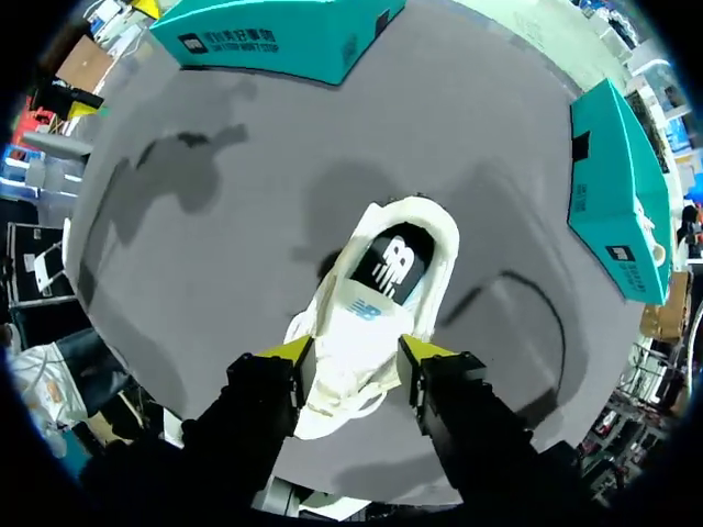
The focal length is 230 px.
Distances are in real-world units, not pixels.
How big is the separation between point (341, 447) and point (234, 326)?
0.234 m

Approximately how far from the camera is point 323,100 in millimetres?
255

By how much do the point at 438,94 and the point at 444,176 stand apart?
0.419ft

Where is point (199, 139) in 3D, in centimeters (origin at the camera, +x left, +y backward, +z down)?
(23.0, -25.5, -16.5)

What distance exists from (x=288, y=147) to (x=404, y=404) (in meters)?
0.360

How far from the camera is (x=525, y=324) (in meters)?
0.257

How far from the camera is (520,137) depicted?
0.256 m

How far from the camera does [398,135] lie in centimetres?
25.6

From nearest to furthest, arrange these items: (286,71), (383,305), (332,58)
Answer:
1. (383,305)
2. (332,58)
3. (286,71)

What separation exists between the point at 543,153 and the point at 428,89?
0.682 feet

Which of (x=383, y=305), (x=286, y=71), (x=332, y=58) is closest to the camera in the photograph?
(x=383, y=305)

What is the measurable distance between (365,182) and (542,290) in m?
0.293

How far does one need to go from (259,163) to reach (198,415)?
415mm

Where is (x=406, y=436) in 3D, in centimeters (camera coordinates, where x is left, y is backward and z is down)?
(-7.4, -25.5, 26.8)

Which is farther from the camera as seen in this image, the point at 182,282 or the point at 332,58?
the point at 182,282

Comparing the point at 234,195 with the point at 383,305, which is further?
the point at 234,195

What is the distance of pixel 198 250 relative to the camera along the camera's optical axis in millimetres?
255

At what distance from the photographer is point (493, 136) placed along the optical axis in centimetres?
25.6

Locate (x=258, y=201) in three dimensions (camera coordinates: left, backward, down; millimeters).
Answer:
(116, -256, -61)

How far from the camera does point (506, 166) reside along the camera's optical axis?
0.256m

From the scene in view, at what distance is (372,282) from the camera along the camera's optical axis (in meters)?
0.217

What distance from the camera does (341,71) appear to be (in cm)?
23.1

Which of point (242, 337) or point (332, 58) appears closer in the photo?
point (332, 58)
